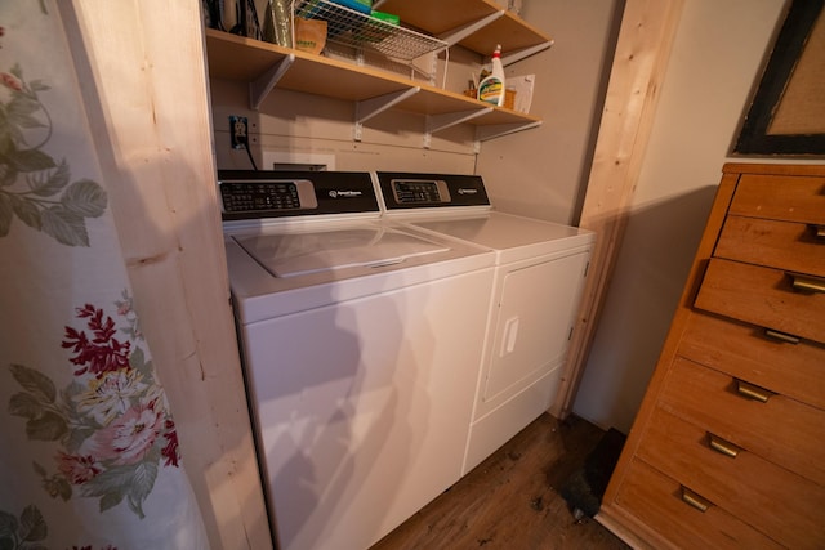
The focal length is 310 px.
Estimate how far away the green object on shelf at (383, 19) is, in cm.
120.8
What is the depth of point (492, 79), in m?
1.578
